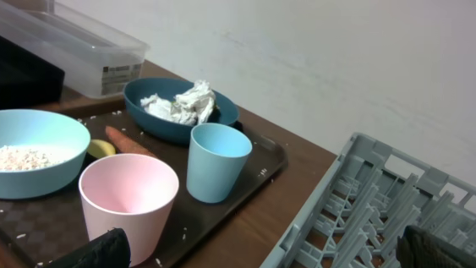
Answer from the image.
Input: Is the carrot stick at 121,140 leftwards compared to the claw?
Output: Yes.
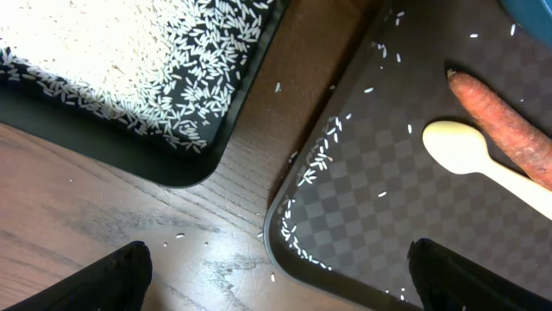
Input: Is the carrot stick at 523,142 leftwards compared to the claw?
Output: No.
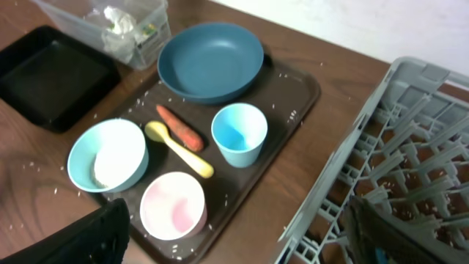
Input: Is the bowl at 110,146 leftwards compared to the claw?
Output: Yes.
